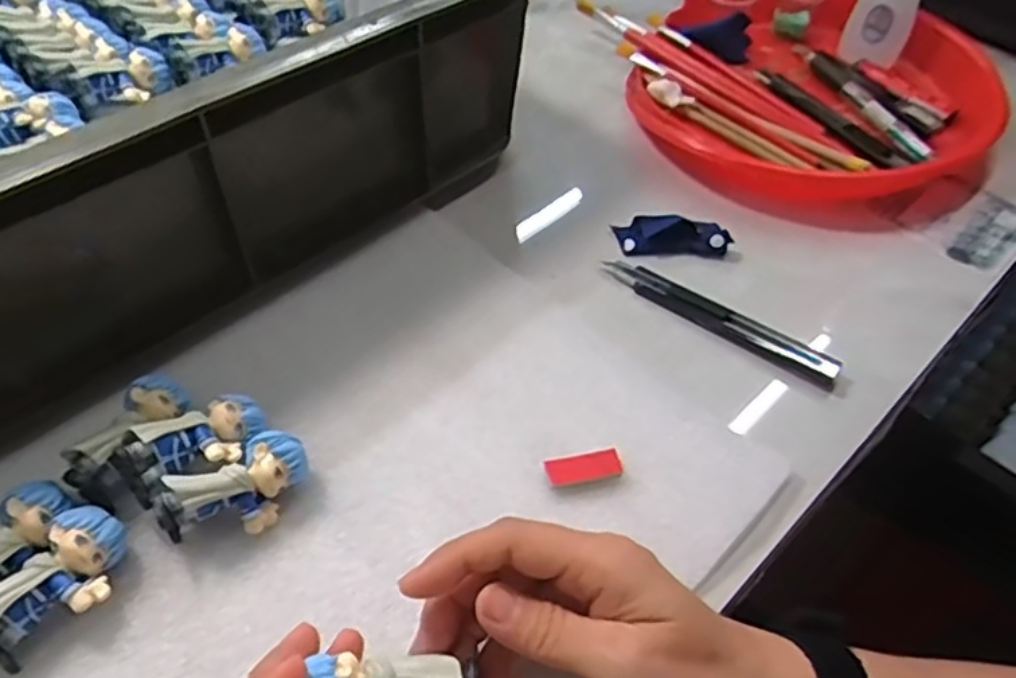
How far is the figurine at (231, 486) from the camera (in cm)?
32.5
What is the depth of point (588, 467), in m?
0.347
